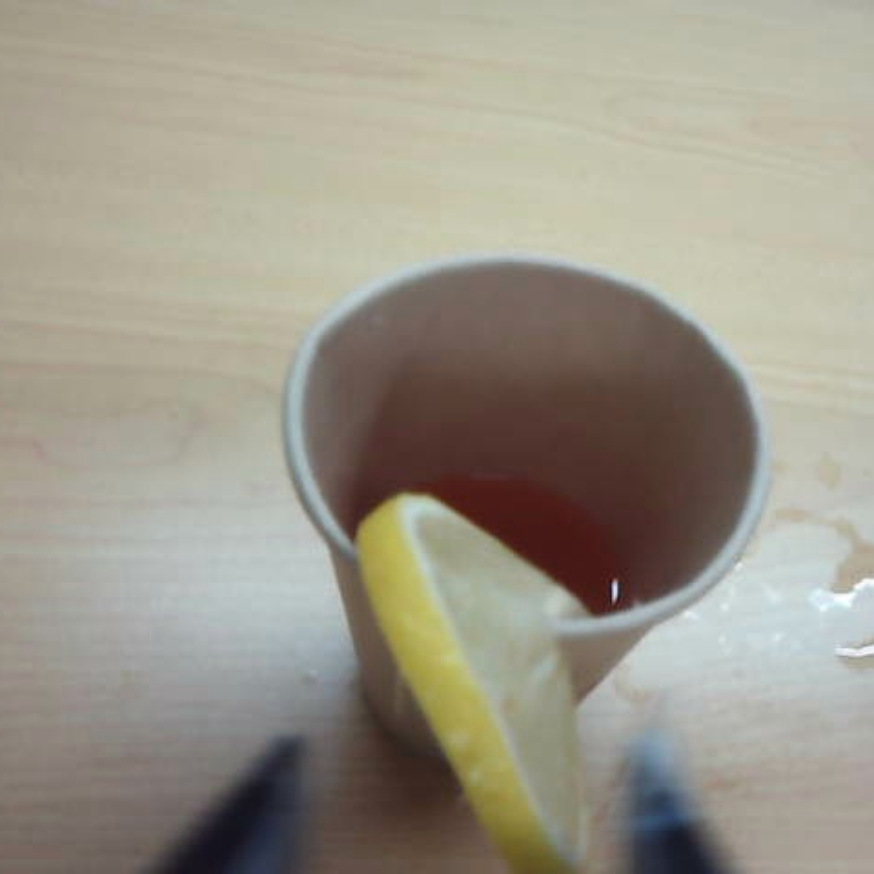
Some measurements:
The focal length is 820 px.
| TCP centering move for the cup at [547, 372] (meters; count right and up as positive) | [+0.009, +0.010] |
